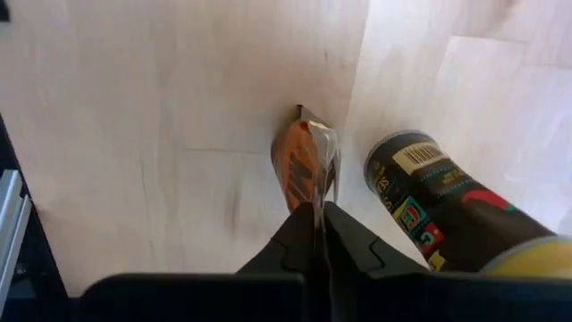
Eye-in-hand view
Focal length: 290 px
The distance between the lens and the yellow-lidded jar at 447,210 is 12 cm.
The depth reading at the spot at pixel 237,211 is 19 cm.
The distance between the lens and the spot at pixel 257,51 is 15 cm.
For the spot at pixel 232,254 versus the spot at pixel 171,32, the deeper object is the spot at pixel 232,254.
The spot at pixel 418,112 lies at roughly 17 cm from the camera.
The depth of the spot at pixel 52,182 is 17 cm.
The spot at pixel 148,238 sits 19 cm from the camera.
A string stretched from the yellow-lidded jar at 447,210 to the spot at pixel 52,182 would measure 21 cm.
